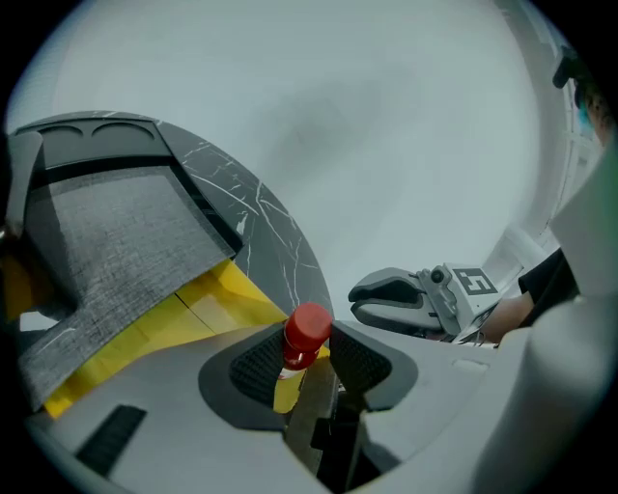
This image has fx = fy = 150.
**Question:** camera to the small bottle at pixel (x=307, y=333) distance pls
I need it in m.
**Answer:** I'd say 0.096 m.

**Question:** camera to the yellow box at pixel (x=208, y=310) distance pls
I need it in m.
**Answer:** I'd say 0.130 m.

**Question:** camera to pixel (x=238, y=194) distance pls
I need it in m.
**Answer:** I'd say 0.312 m.

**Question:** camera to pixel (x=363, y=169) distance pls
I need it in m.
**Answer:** I'd say 0.510 m.

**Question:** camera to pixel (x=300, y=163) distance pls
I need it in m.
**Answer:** I'd say 0.485 m.

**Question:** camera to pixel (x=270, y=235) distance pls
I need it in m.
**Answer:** I'd say 0.309 m.

